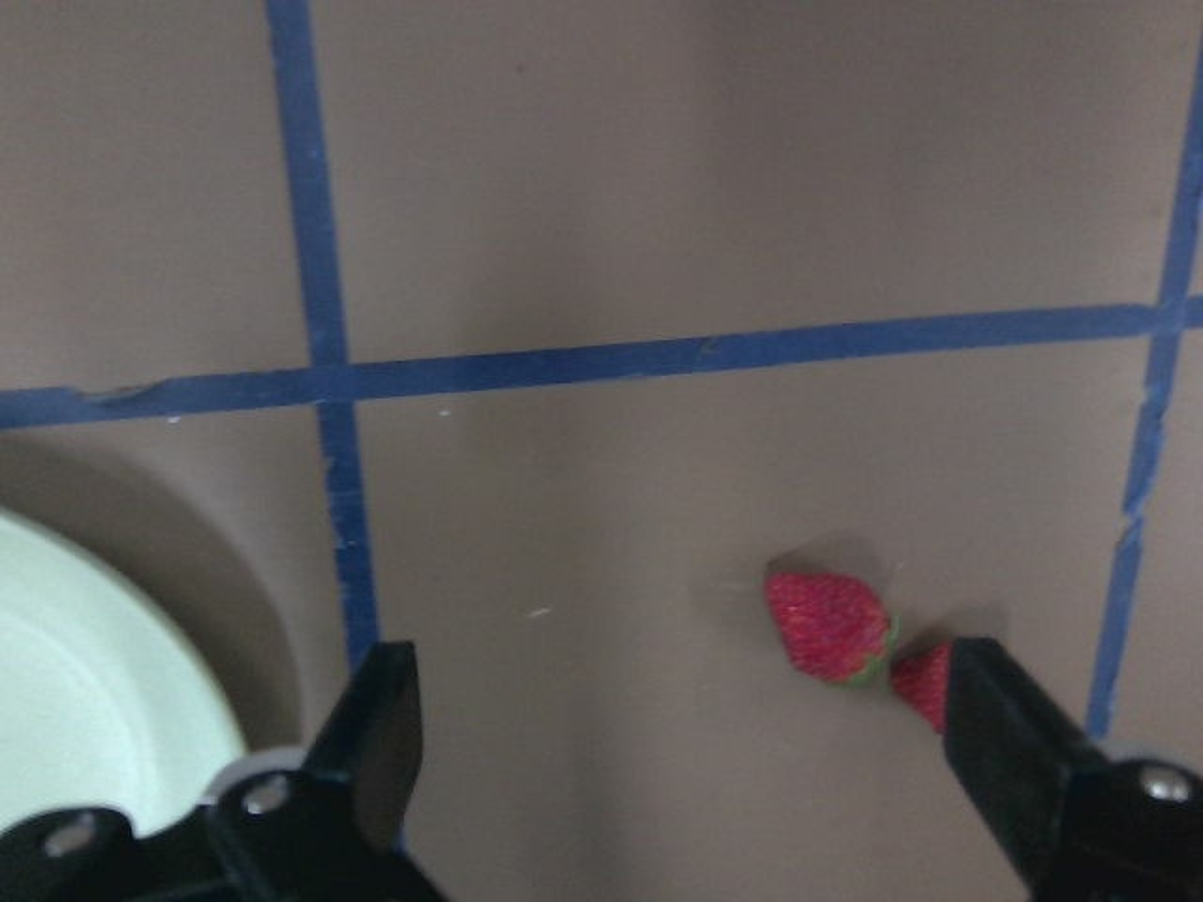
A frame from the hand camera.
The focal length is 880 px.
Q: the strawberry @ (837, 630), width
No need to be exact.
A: The span of the strawberry @ (837, 630) from edge to edge is 3 cm.
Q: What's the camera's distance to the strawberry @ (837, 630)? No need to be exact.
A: The camera is separated from the strawberry @ (837, 630) by 24 cm.
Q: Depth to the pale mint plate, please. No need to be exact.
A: The pale mint plate has a depth from the camera of 24 cm.
